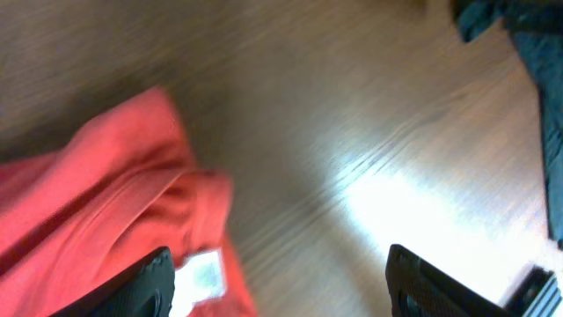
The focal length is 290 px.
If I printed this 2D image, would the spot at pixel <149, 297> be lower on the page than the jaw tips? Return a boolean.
true
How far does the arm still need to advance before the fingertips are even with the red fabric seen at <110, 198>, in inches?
approx. 3.7 inches
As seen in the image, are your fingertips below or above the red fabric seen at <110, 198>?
below
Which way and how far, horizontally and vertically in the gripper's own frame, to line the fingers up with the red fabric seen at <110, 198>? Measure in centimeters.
left: 11.8 centimeters; down: 3.8 centimeters
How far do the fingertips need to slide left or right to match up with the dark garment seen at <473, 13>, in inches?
right: 9.3 inches
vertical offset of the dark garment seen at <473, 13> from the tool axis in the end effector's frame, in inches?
up: 3.1 inches
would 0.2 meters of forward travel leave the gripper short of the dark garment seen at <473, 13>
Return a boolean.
true
